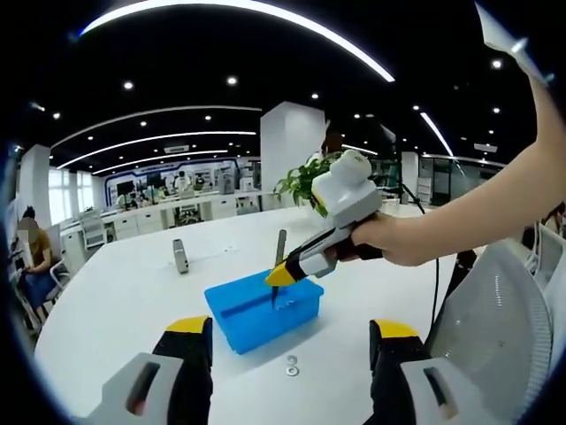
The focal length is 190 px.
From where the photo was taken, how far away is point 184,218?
14.249 ft

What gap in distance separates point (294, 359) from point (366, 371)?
97 millimetres

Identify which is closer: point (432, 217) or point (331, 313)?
point (432, 217)

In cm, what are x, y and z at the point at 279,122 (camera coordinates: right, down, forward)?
(-27.7, -192.1, 294.1)

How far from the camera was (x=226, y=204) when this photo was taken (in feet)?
8.63

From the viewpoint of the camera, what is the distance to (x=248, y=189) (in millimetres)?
3585

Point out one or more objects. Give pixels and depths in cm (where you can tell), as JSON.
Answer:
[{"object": "blue container", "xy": [247, 324], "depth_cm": 20.4}, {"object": "table", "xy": [125, 301]}]

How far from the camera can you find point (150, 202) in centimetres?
408.5

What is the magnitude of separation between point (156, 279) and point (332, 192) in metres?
0.49

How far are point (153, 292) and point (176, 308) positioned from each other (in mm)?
106

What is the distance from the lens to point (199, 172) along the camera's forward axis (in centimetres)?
468.8

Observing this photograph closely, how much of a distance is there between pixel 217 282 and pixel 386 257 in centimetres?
36.2

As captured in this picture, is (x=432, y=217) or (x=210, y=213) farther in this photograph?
(x=210, y=213)

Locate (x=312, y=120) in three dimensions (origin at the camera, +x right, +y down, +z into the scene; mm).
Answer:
(334, -2006, 3005)

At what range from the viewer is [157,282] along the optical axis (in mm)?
378

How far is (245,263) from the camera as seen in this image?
1.654 ft

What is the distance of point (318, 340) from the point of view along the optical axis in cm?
24.0

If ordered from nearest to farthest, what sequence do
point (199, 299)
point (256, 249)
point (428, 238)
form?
point (428, 238)
point (199, 299)
point (256, 249)
